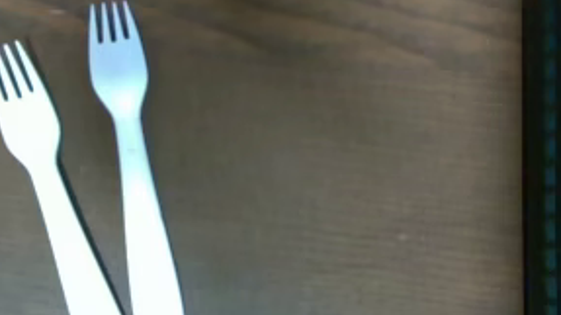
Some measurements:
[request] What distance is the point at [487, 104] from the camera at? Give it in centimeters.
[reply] 32.4cm
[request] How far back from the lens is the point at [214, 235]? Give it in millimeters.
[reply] 290mm
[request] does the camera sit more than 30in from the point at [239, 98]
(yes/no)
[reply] No
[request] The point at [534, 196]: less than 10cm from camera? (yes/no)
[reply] No
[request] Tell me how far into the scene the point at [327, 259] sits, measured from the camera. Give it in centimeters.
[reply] 29.8cm
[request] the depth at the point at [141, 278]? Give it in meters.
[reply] 0.279m
